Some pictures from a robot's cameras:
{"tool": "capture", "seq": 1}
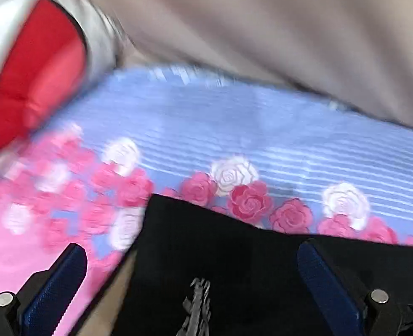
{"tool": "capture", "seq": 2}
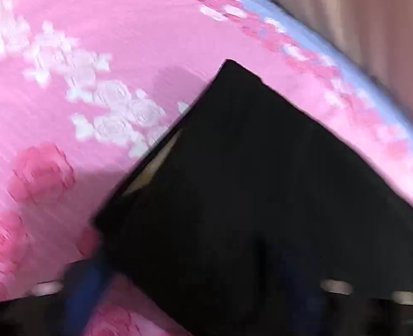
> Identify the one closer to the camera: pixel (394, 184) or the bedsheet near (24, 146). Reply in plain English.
Of the bedsheet near (24, 146) and pixel (394, 184), the one nearer the lens is the bedsheet near (24, 146).
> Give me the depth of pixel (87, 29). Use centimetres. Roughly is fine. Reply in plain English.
From the look of it, pixel (87, 29) is 20cm from the camera.
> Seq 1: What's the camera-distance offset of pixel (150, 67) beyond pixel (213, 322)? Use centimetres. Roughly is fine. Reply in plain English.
Along the viewing axis, pixel (150, 67) lies beyond pixel (213, 322) by 17cm.
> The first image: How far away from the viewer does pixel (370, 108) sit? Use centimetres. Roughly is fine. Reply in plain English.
Looking through the camera, pixel (370, 108) is about 23cm away.
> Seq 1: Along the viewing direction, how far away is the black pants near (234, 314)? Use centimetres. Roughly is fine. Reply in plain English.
From the look of it, the black pants near (234, 314) are 14cm from the camera.
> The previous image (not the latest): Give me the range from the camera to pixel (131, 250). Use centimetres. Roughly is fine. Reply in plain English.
From the look of it, pixel (131, 250) is 18cm from the camera.
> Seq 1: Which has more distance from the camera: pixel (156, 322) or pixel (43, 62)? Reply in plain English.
Of pixel (43, 62) and pixel (156, 322), the one farther from the camera is pixel (43, 62).
